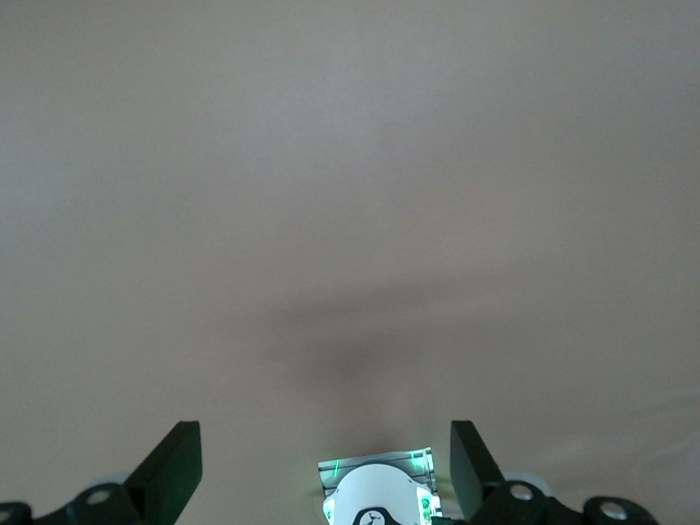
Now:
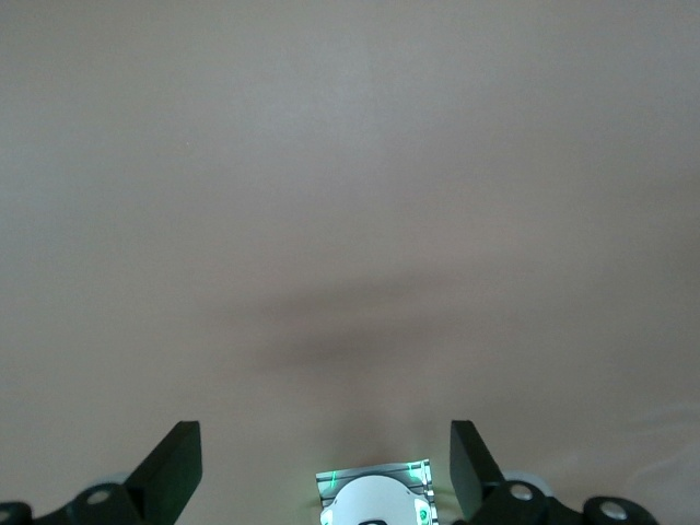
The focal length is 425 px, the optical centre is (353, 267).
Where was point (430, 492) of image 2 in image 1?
[432, 481]
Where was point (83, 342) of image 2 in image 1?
[87, 336]
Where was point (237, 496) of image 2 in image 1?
[241, 486]
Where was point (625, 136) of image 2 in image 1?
[619, 116]
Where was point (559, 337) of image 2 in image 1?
[558, 322]
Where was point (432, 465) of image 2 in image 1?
[434, 454]
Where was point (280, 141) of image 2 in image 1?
[273, 132]
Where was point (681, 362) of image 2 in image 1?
[685, 346]
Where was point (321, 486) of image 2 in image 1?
[323, 475]
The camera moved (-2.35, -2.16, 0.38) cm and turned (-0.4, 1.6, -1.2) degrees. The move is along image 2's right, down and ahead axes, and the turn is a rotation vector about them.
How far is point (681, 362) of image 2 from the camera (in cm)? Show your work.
In image 1: (685, 346)
Lens distortion: small
With the camera's turn undone = (685, 346) rotated by (0.4, -1.6, 1.2) degrees = (664, 348)
Disparity in x = 664 - 681 = -17 px
Pixels from centre = 664 - 353 = 311 px
Depth = (focal length · move right - pixels from centre · move ahead) / disparity = (425 · (-2.35) - 311 · 0.38) / (-17) = (-998.75 - 118.18) / (-17) = -1116.93 / (-17) = 65.7 cm
